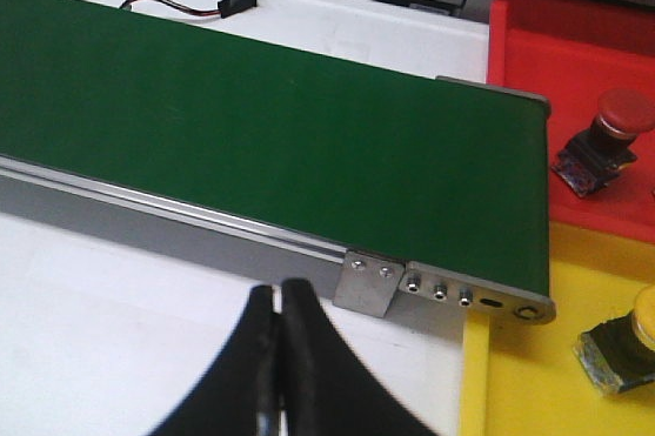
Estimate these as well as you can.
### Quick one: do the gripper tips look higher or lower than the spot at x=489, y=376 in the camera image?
Higher.

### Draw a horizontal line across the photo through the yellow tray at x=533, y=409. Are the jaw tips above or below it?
Above.

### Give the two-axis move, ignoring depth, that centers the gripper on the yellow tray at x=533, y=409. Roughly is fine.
Right by 147 millimetres / down by 176 millimetres.

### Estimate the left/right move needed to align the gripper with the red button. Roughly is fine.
Right by 229 millimetres.

